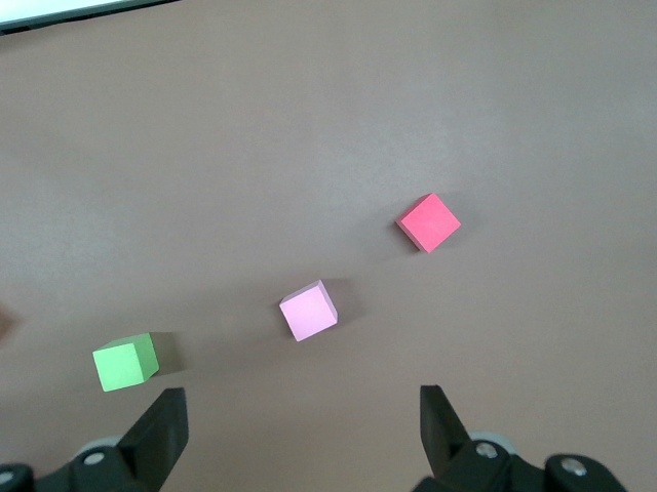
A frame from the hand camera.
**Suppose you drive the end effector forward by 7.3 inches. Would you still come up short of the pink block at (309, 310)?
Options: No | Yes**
Yes

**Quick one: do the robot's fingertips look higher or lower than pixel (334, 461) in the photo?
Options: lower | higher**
higher

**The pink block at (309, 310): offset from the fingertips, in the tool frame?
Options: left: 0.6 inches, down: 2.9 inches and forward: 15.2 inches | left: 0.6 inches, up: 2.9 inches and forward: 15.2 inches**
left: 0.6 inches, down: 2.9 inches and forward: 15.2 inches

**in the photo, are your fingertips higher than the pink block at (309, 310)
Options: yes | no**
no

